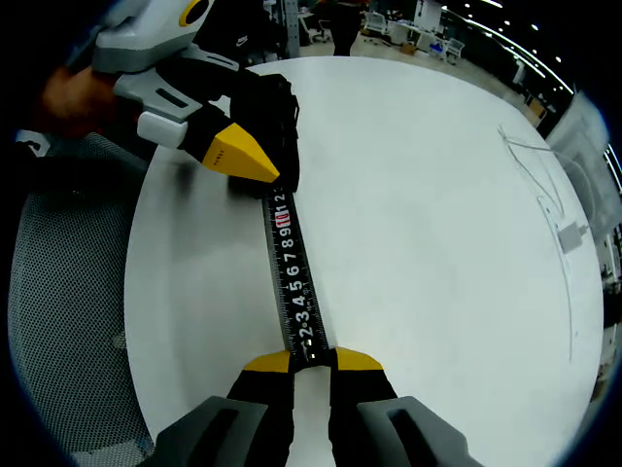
the tape measure width	0.9 inches
